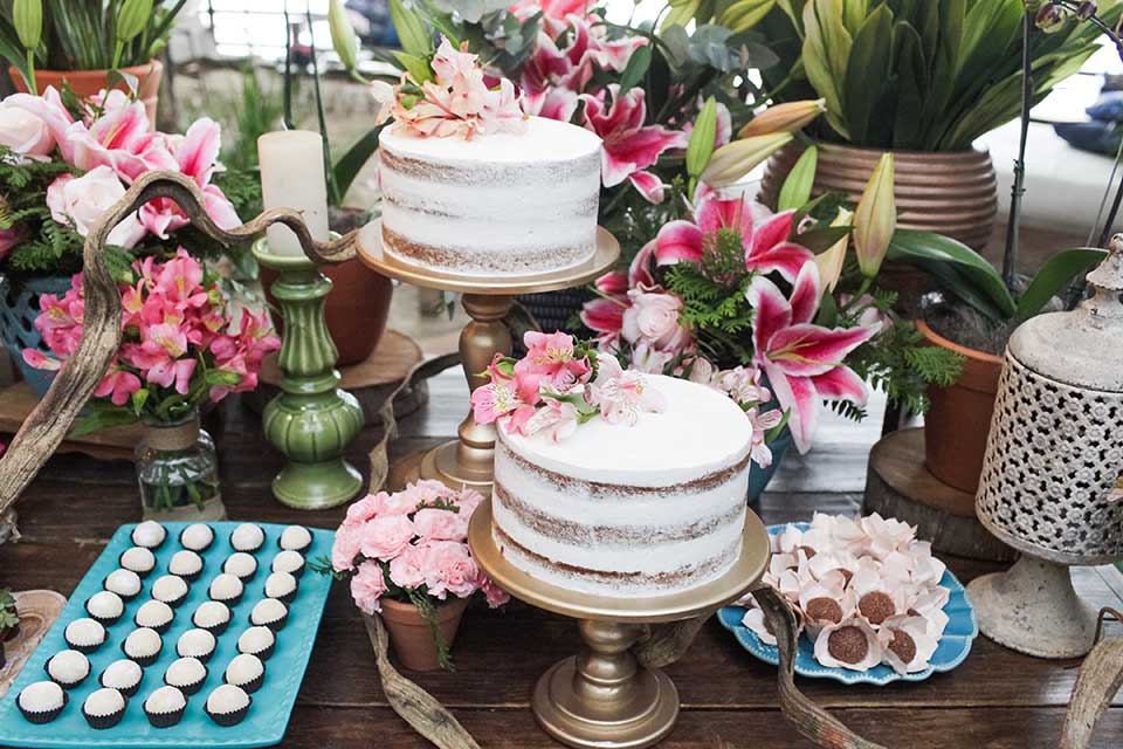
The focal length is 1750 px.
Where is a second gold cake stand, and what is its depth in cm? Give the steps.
Pixel: (474, 346)
Opposite edges: (439, 480), (497, 276)
Span in the image = sqrt((497 - 439)^2 + (480 - 276)^2) = 212 px
Real span: about 18.7 cm
Depth = focal length * real span / span in the image = 1750 * 18.7 / 212 = 154.4 cm
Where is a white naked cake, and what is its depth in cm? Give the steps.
Pixel: (627, 497)
Opposite edges: (494, 533), (749, 465)
Span in the image = sqrt((749 - 494)^2 + (533 - 465)^2) = 264 px
Real span: about 18.8 cm
Depth = focal length * real span / span in the image = 1750 * 18.8 / 264 = 124.6 cm
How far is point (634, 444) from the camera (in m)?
1.252
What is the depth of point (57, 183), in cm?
154.9
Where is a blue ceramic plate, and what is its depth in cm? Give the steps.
Pixel: (879, 673)
Opposite edges: (738, 640), (977, 633)
Span in the image = sqrt((977 - 738)^2 + (640 - 633)^2) = 239 px
Real span: about 19.6 cm
Depth = focal length * real span / span in the image = 1750 * 19.6 / 239 = 143.5 cm
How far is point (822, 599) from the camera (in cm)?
143.8
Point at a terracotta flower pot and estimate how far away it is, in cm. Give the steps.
Pixel: (915, 185)
Opposite edges: (770, 162), (997, 201)
Span in the image = sqrt((997 - 770)^2 + (201 - 162)^2) = 230 px
Real span: about 21.9 cm
Depth = focal length * real span / span in the image = 1750 * 21.9 / 230 = 166.6 cm
